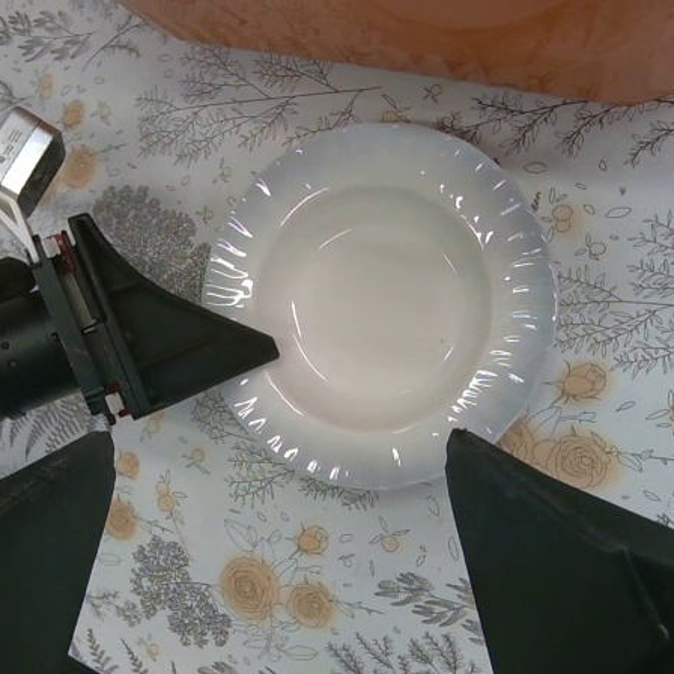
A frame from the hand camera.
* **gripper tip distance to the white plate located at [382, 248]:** 19 cm
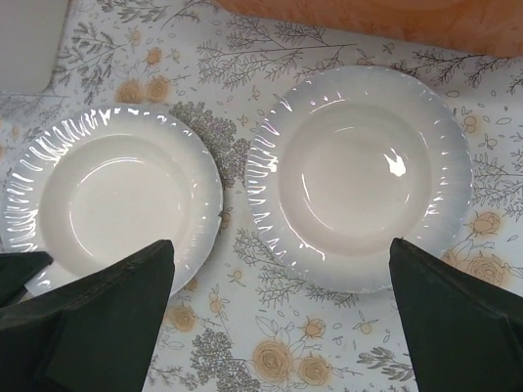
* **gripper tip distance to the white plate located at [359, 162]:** 20 cm
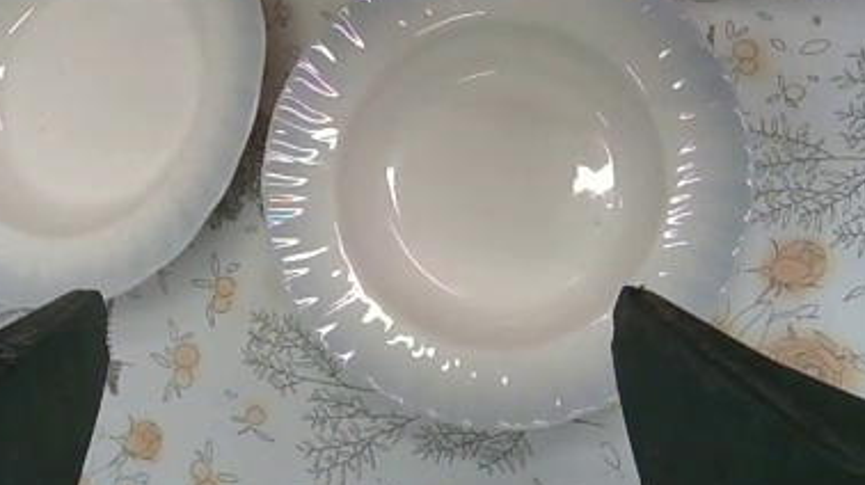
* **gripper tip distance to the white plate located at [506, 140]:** 22 cm
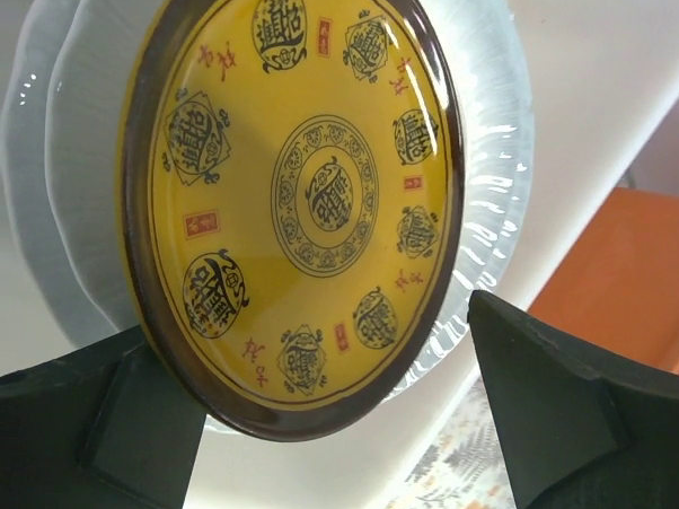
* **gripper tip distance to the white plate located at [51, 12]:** 11 cm
